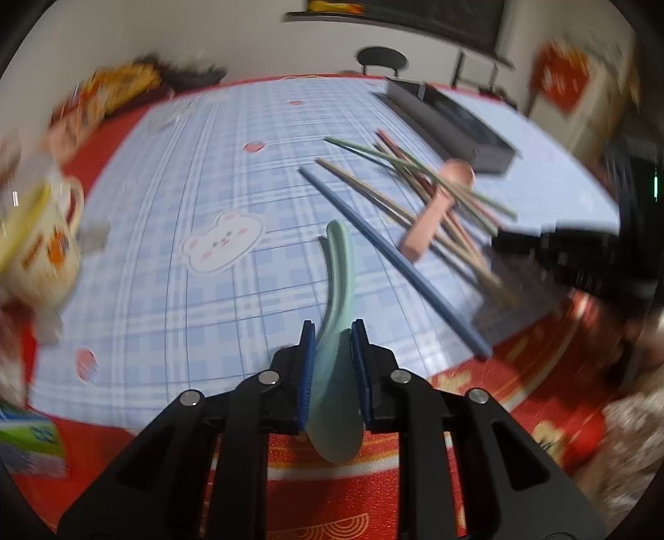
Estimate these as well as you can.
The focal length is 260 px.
what's the real distance pixel (205, 371) to pixel (318, 121)
No need to be exact. Tell me briefly.
~32 centimeters
what's the real distance pixel (408, 340) to pixel (294, 278)
No need to be exact. Tell me briefly.
~8 centimeters
what's the real distance pixel (423, 344) to pixel (500, 158)
No need to be exact. Tell me briefly.
~26 centimeters
Say the depth of pixel (205, 371). No need to be exact. Tell me briefly.
The camera is 13 centimeters from pixel (205, 371).
What's the z-distance of pixel (349, 102) from the camera? No need to be exact. Tell me briefly.
37 centimeters, roughly.
